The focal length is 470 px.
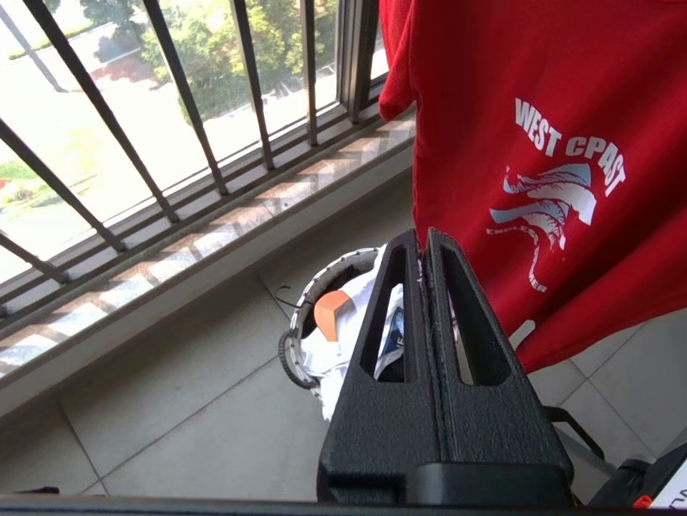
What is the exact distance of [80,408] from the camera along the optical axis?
1.298 metres

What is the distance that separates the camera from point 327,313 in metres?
1.100

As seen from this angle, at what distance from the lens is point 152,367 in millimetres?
1346

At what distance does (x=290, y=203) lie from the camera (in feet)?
4.226

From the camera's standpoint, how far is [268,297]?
4.720 ft

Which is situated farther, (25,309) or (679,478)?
(25,309)

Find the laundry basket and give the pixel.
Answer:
(293, 344)

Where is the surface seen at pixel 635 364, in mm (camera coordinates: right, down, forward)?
(900, 328, 1358)

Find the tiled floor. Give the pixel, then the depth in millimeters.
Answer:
[193,429], 1267 millimeters

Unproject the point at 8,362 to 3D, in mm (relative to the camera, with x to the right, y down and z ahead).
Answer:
(-754, 236, 1105)

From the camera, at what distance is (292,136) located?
1296 millimetres

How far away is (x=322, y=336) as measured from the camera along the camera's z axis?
108.8cm

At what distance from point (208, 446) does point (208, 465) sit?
0.046 meters

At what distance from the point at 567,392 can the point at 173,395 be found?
1.136 m

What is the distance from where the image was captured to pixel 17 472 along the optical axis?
1.221m

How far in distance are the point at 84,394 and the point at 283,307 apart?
1.896ft

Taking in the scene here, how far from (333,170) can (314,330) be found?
0.478 meters

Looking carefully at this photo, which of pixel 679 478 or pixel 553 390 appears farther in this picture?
pixel 553 390
